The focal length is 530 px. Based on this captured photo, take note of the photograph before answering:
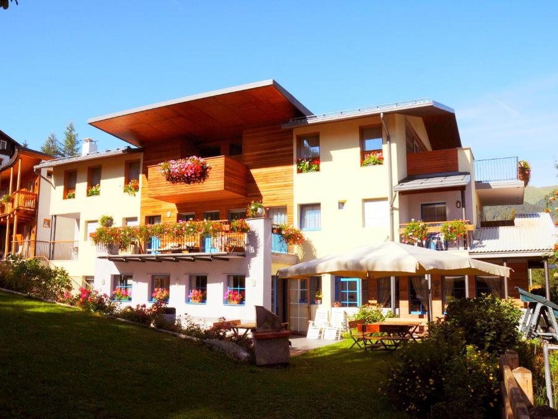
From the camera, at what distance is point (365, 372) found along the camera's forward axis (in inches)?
415

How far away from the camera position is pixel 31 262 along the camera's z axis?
1752 centimetres

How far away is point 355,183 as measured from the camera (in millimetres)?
20229

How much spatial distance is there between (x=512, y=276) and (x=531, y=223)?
2343mm

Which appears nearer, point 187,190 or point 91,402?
point 91,402

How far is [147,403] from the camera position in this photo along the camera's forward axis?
6.89m

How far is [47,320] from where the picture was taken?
1127 centimetres

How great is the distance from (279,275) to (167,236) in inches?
370

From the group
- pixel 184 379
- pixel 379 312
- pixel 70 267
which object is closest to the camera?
pixel 184 379

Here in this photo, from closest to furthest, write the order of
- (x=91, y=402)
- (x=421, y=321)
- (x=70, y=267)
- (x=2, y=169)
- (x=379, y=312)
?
(x=91, y=402), (x=421, y=321), (x=379, y=312), (x=70, y=267), (x=2, y=169)

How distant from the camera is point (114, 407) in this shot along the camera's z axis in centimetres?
650

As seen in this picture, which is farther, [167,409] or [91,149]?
[91,149]

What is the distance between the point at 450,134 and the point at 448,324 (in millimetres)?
17046

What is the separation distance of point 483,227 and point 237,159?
11139 mm

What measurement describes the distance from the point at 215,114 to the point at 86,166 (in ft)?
30.6

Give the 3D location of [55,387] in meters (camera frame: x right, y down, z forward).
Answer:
(-2.91, 2.31, 6.76)

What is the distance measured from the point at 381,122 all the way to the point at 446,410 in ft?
47.3

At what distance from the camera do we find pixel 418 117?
22.5 metres

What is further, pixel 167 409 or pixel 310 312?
pixel 310 312

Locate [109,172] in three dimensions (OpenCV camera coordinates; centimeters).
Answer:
(-851, -187, 2616)

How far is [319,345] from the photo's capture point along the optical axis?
637 inches

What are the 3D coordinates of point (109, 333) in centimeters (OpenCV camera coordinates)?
(-359, 262, 1102)

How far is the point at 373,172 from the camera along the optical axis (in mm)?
19993
